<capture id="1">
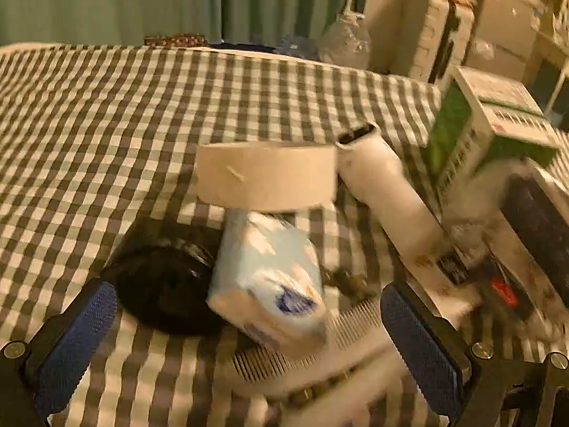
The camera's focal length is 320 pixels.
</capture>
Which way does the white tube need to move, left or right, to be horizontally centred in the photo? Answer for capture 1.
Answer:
left
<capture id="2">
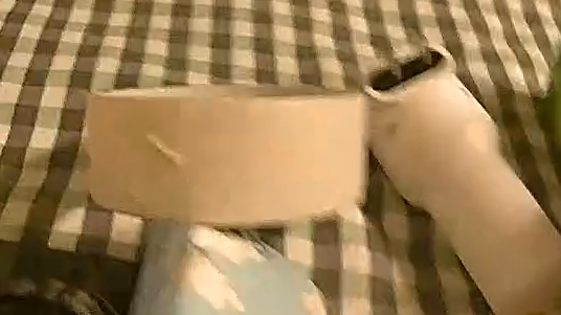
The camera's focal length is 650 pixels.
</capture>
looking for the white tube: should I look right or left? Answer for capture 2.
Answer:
right
